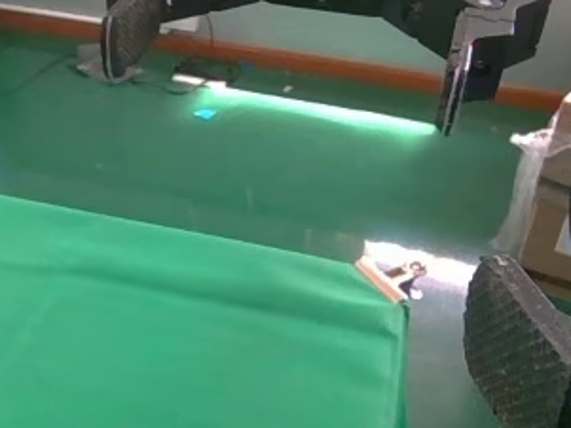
From the viewpoint of this photo, the spot at 112,319 is 0.78 m away.
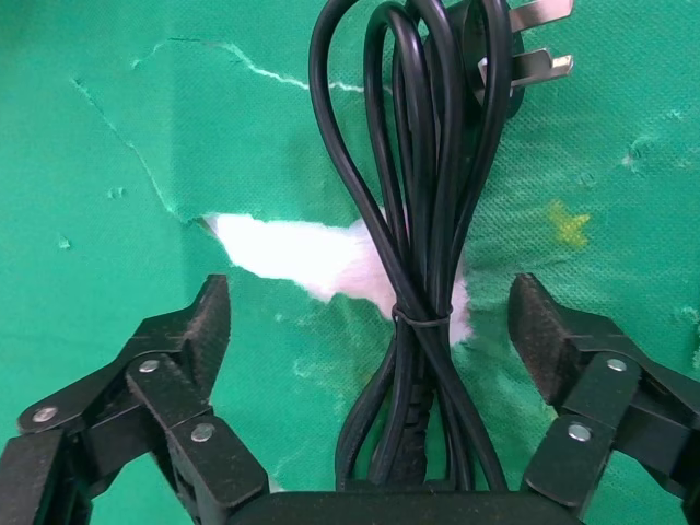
From the viewpoint of this photo, the spot at 361,97 is 0.17 m away.
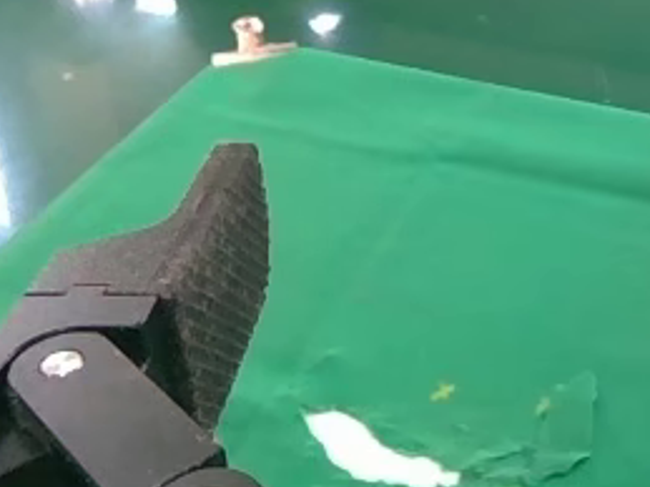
From the viewpoint of this photo, the spot at 598,69 is 2.35 m away.
